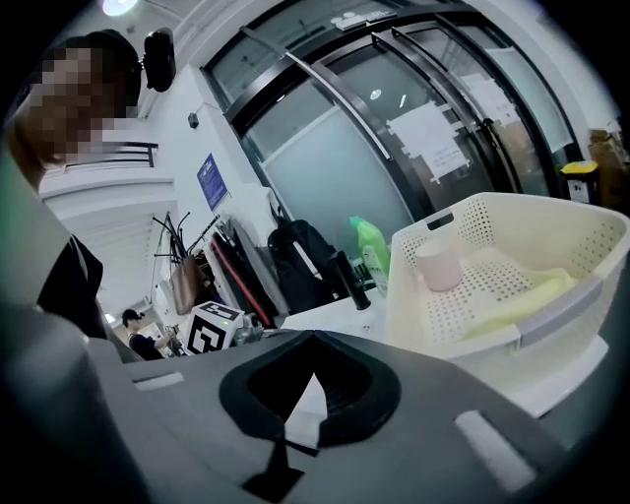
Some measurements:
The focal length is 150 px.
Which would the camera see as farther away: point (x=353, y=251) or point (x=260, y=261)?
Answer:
Point (x=353, y=251).
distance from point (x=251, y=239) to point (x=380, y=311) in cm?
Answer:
Around 75.1 cm.
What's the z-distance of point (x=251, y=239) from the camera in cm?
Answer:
Around 82.4 cm.
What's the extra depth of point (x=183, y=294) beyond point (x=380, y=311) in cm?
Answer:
Around 35.0 cm.
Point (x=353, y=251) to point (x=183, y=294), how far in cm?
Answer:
Around 127.1 cm.
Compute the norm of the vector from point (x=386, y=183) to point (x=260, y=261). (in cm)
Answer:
Around 104.7 cm.
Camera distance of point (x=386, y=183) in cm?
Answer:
Around 100.9 cm.
